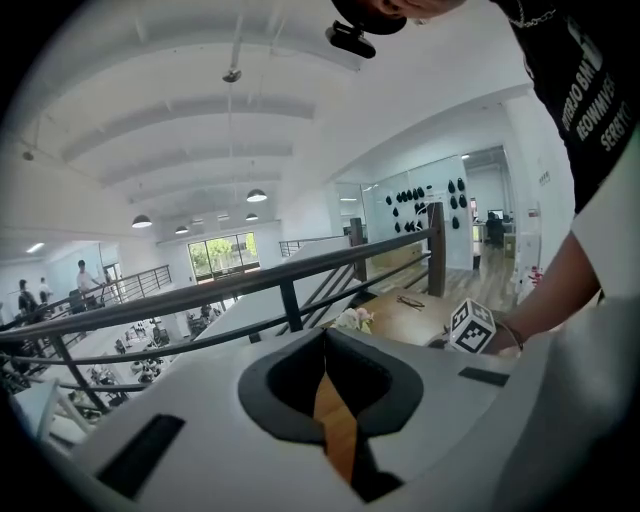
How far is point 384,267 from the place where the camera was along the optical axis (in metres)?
3.807

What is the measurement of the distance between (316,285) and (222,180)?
4.562m

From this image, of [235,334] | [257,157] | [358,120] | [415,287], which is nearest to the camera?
[235,334]

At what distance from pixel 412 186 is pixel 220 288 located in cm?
405.2

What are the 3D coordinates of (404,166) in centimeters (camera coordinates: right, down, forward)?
(193.0, -207.7, 299.3)

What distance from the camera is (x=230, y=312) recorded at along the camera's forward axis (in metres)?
1.801

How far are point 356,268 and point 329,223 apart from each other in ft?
4.364

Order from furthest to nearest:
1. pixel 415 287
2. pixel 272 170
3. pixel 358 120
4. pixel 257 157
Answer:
pixel 272 170 → pixel 257 157 → pixel 415 287 → pixel 358 120

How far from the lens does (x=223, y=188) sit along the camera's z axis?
4.534 metres

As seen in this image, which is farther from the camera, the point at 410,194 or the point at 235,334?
the point at 410,194

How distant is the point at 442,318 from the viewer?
492 millimetres

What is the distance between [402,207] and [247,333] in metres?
4.075

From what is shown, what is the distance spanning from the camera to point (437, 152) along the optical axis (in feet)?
7.096

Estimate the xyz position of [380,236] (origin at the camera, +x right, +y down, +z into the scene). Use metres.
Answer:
(1.742, -0.549, 4.327)

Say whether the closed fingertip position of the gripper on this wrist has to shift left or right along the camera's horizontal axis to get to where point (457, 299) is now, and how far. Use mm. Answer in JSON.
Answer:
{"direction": "right", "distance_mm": 1851}

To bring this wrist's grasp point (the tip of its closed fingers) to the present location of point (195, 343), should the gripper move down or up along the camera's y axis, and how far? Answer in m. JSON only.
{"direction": "down", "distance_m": 0.311}

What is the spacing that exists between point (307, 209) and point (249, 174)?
2.445 m

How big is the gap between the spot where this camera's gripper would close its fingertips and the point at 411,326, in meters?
0.565

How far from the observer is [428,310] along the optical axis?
1.846 ft

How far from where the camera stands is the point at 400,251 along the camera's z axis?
133.11 inches

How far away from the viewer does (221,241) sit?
4.968 metres

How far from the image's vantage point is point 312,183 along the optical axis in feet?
11.003

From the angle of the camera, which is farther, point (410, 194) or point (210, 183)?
point (210, 183)

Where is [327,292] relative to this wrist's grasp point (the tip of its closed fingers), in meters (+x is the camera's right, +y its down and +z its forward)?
(0.079, 0.559, 2.293)

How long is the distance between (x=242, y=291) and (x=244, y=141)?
411.6 centimetres

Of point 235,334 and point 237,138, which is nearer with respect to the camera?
point 235,334

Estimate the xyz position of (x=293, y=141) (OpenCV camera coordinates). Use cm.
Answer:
(-77.2, -306.0, 347.6)
